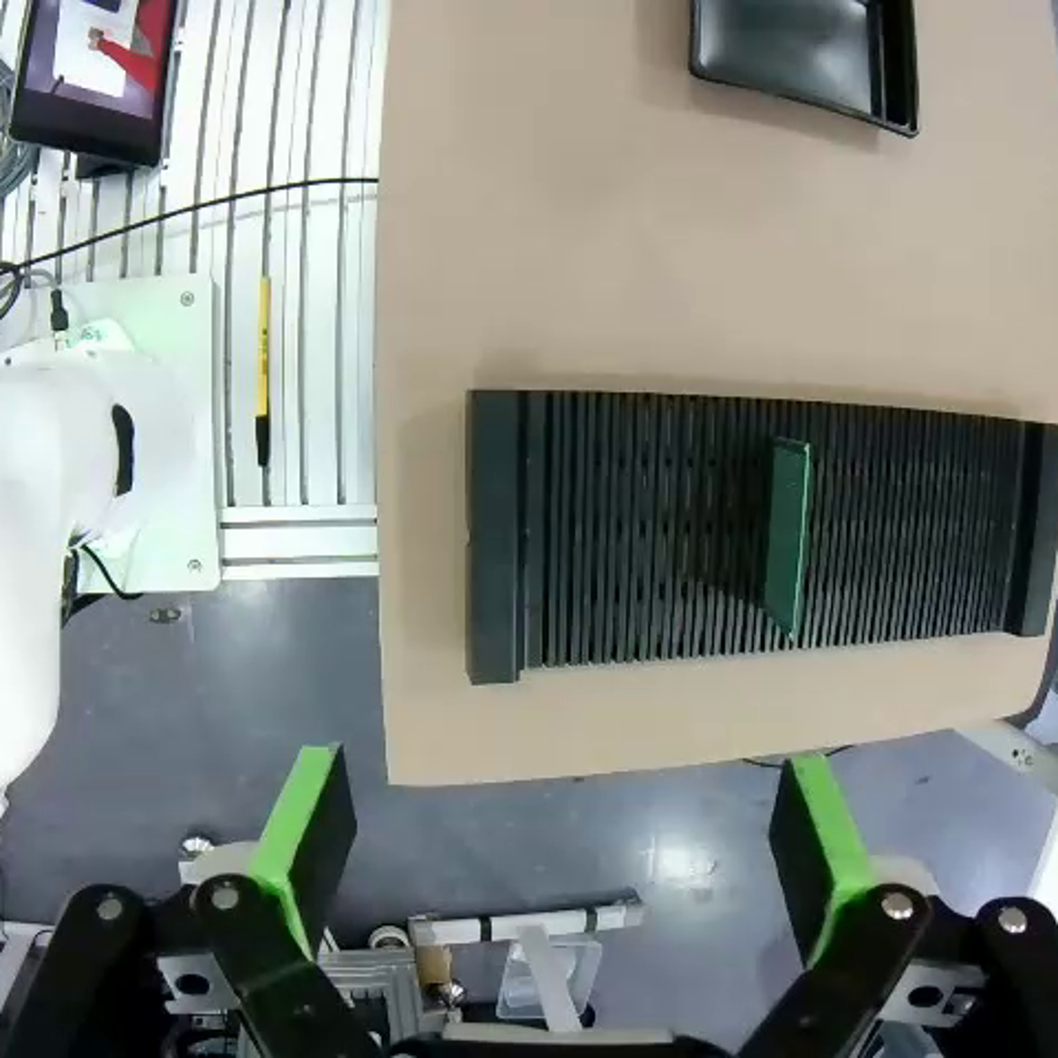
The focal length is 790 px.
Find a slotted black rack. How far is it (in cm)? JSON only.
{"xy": [616, 505], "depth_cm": 49.5}
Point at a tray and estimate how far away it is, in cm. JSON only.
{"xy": [840, 56], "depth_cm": 48.6}
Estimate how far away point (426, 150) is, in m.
0.445
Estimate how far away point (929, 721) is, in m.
0.622
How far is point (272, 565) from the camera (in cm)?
60.8
